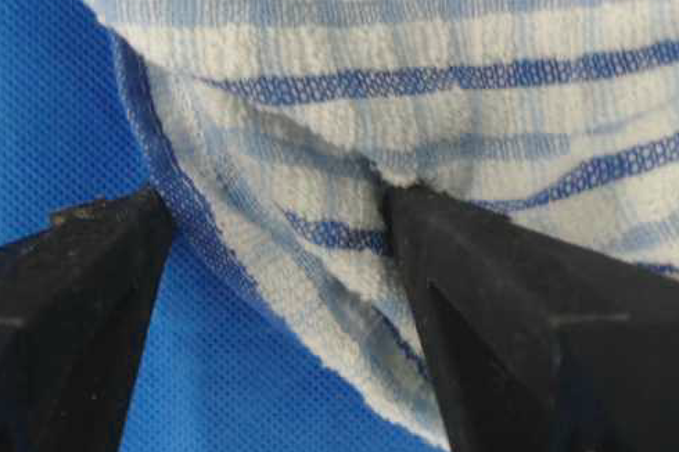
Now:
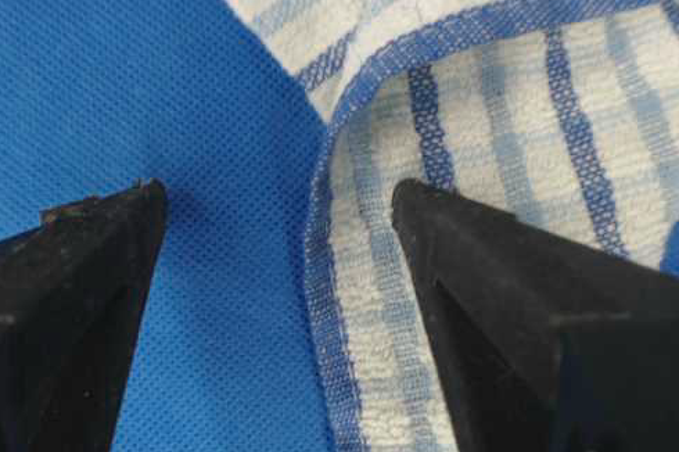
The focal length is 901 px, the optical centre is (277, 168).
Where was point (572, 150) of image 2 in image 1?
out of view
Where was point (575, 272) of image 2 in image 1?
on the gripper
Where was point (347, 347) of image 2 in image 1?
hidden
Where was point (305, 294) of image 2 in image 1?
hidden
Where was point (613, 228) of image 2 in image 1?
out of view
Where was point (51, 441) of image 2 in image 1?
on the gripper
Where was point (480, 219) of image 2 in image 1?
on the gripper
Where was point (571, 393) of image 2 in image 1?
on the gripper
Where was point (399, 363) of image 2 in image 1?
out of view
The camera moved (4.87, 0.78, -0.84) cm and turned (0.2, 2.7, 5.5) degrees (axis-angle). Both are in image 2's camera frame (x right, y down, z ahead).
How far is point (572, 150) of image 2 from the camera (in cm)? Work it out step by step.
Match in image 1: out of view, so can't triangulate
Estimated depth ≈ 17.2 cm
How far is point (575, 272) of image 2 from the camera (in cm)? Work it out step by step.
Match in image 1: it moves with the camera, so can't triangulate
Estimated depth ≈ 10.5 cm
